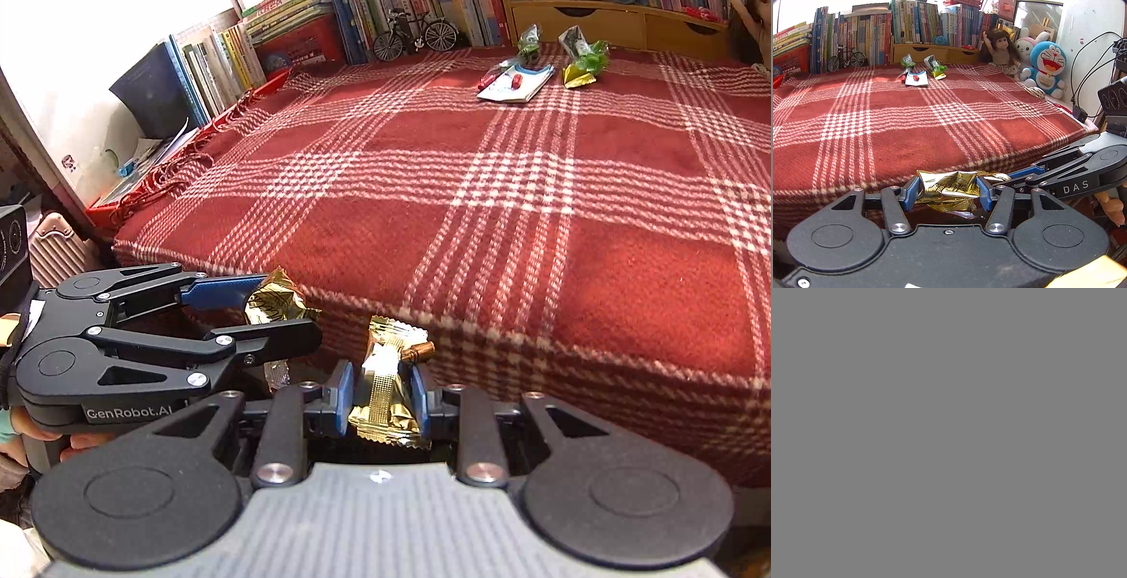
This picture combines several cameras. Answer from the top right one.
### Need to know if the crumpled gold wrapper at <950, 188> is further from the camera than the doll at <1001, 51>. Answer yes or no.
No.

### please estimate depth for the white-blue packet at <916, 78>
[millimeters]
425 mm.

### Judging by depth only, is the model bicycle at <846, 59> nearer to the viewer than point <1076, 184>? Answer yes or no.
No.

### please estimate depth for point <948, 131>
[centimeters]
26.3 cm.

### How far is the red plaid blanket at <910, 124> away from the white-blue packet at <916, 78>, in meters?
0.216 m.

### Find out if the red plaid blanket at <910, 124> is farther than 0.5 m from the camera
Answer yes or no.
No.

